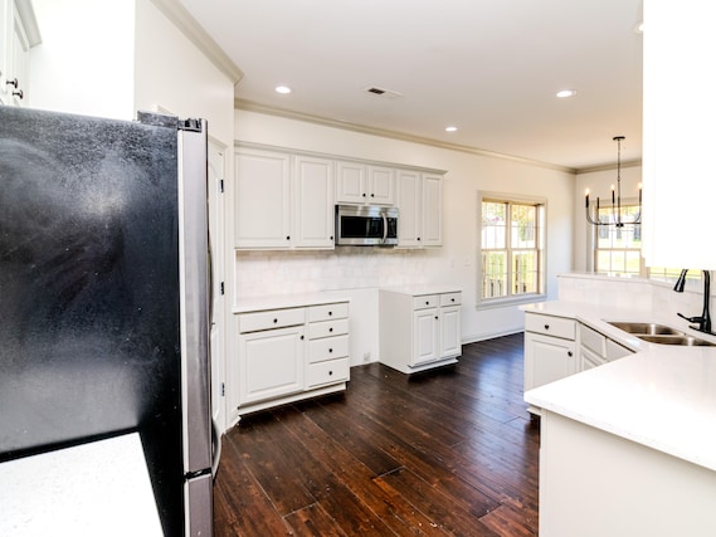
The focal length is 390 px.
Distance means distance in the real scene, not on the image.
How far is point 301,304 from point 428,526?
1.97m

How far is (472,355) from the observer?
480 centimetres

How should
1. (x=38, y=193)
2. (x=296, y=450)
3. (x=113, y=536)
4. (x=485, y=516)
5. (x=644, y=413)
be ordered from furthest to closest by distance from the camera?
(x=296, y=450) > (x=485, y=516) > (x=644, y=413) > (x=38, y=193) > (x=113, y=536)

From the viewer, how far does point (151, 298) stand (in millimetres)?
979

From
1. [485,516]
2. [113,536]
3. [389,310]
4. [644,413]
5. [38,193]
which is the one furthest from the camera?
[389,310]

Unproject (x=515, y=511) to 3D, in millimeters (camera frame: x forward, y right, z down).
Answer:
(1990, 818, 1260)

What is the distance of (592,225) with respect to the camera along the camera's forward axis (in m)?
6.44

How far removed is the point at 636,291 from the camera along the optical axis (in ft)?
9.61

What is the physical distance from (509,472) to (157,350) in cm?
222

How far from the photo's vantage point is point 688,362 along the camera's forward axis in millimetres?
1586

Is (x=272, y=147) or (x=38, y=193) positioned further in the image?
(x=272, y=147)

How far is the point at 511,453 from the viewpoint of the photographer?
2546 mm

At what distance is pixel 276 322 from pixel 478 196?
3554 mm

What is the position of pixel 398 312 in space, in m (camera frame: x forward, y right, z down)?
(4.27, 0.45, 0.48)

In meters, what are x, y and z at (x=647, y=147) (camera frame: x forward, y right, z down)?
(0.93, 0.71, -0.30)

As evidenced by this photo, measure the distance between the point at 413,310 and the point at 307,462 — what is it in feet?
6.55

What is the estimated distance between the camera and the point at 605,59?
2710 mm

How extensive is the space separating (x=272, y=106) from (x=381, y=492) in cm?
333

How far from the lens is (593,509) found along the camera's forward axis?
45.5 inches

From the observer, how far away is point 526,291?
245 inches

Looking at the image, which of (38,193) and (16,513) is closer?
(16,513)

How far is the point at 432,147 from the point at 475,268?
177 centimetres

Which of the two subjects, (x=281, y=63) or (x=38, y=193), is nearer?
(x=38, y=193)
